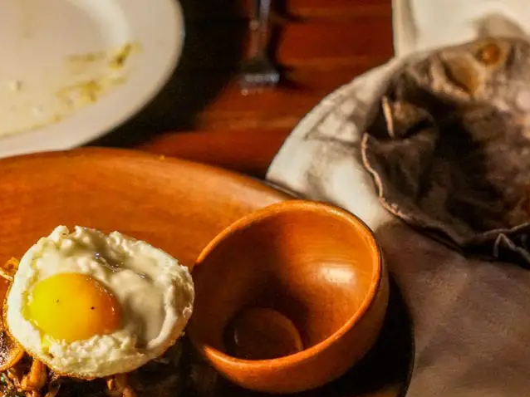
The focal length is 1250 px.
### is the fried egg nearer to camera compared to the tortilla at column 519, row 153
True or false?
True

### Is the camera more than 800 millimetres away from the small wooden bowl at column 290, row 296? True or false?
False

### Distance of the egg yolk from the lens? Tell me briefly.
I'd say 495 millimetres.

